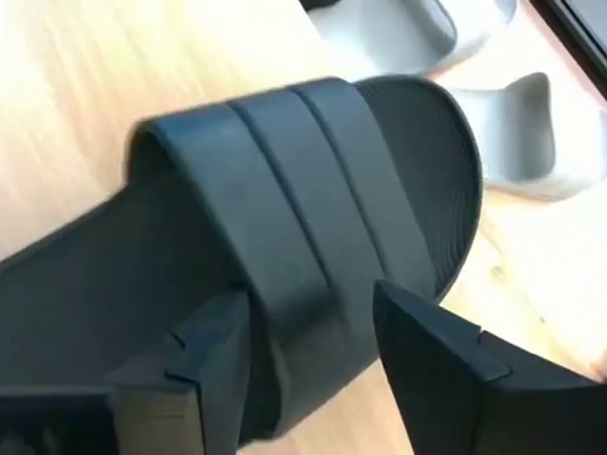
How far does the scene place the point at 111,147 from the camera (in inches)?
6.25

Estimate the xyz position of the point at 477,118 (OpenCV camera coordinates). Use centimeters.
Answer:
(15.5, -9.8, 37.4)

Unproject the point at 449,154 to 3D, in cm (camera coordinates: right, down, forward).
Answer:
(6.4, -3.2, 18.3)

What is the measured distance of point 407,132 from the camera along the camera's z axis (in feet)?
0.573

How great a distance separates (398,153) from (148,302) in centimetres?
11.3

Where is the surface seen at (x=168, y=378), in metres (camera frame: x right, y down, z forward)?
(-0.020, 0.022, 0.059)

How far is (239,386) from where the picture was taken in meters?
0.087

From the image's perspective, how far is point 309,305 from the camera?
0.114 meters

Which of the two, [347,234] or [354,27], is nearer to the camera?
[347,234]

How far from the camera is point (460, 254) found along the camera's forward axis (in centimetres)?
18.4

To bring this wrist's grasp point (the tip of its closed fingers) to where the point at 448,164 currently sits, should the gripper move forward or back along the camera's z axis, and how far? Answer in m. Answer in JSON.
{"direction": "forward", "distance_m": 0.073}

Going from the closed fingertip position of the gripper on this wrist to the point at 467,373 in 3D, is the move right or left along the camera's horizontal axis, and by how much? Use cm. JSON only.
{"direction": "right", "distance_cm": 2.1}

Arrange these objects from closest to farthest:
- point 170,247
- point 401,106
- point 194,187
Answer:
point 194,187, point 170,247, point 401,106

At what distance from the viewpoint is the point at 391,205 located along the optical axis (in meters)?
0.133

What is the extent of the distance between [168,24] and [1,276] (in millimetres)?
121

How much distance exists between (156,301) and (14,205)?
0.071 meters

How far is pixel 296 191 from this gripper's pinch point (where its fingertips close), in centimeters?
2.9

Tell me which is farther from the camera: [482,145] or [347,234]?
[482,145]

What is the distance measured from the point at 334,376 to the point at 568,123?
0.342 m

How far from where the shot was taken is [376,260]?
0.419ft

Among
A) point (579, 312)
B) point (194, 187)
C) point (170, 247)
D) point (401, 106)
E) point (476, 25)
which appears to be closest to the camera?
point (194, 187)

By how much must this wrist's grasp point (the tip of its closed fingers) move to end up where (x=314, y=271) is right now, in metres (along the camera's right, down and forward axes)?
(-0.002, -0.006, 0.006)

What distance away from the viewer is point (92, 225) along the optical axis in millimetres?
122

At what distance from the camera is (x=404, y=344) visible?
0.287 feet

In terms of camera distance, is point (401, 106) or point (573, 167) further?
point (573, 167)

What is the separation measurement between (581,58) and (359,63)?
277 mm
